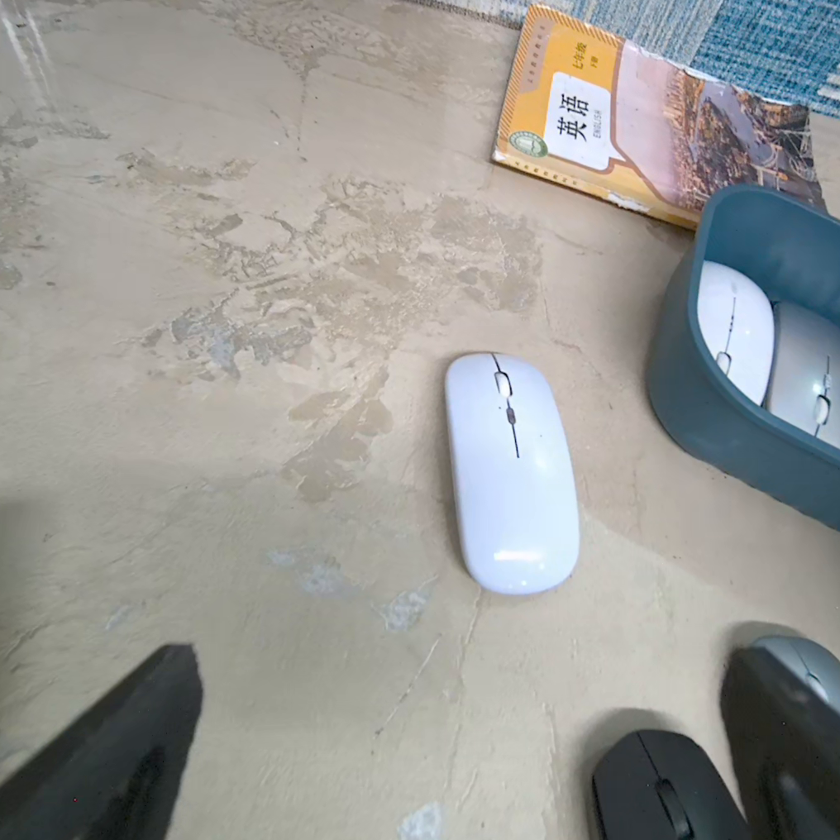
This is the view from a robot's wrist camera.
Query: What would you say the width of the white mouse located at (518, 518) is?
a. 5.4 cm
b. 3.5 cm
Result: a.
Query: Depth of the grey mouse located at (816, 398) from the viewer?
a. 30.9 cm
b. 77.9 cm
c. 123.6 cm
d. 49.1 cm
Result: a.
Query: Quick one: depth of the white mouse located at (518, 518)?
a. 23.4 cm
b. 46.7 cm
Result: a.
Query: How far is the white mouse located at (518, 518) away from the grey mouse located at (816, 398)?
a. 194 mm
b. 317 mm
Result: a.
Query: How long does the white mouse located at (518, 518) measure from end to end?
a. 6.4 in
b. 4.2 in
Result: b.
